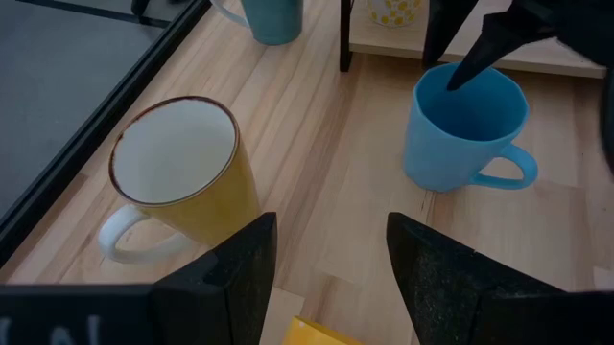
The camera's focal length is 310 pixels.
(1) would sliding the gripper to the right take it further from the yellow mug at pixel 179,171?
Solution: Yes
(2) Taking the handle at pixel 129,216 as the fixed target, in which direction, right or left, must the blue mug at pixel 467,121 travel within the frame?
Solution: Left
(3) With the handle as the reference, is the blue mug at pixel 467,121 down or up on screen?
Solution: Up
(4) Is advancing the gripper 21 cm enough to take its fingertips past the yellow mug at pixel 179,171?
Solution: Yes
